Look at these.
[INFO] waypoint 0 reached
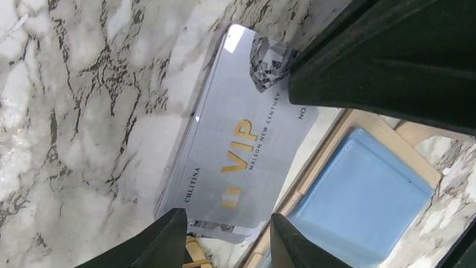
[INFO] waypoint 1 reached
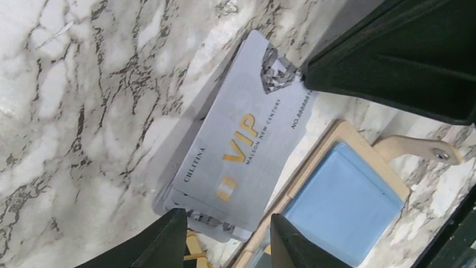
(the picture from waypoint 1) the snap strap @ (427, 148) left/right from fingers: right: 0.121 m
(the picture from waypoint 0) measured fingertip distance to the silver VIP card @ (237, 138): 0.039 m
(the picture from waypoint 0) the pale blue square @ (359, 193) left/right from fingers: right: 0.077 m
